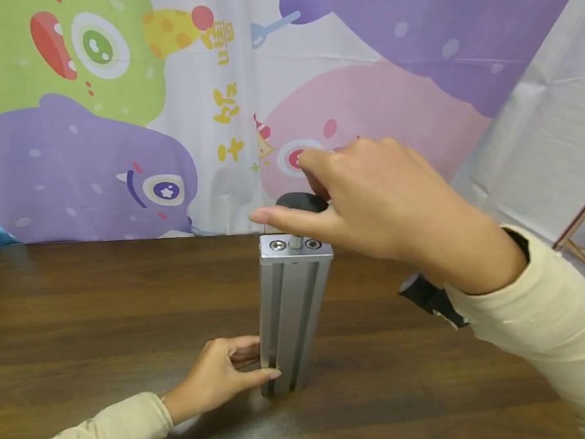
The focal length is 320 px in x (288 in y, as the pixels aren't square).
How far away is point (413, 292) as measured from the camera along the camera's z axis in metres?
0.252

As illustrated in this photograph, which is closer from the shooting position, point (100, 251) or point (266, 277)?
point (266, 277)

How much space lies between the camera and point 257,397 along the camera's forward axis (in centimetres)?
44.2

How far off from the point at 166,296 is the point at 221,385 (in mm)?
267

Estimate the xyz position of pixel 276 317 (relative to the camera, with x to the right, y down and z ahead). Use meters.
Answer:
(-0.016, 0.108, 0.319)

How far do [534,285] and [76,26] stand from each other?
559mm

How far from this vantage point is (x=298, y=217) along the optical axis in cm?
21.2

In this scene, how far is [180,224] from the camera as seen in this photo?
677 mm

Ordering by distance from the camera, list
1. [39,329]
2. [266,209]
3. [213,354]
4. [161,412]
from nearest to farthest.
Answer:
1. [266,209]
2. [161,412]
3. [213,354]
4. [39,329]

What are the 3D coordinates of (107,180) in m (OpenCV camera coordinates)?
(-0.329, -0.077, 0.567)

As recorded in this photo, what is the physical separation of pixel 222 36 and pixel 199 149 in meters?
0.193

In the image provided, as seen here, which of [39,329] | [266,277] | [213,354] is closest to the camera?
[266,277]

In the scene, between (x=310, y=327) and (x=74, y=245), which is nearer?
(x=310, y=327)

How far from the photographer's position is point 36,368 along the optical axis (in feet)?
1.475

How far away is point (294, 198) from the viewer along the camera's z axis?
0.823 ft

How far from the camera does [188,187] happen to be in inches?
24.30

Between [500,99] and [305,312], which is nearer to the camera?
[305,312]

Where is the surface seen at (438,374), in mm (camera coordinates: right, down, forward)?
(222, 263, 497)

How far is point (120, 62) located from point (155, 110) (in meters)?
0.079

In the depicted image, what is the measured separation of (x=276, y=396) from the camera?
451 millimetres

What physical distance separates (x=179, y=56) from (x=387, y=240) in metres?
0.430

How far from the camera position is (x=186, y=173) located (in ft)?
1.941

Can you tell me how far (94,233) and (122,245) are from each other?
0.205 ft
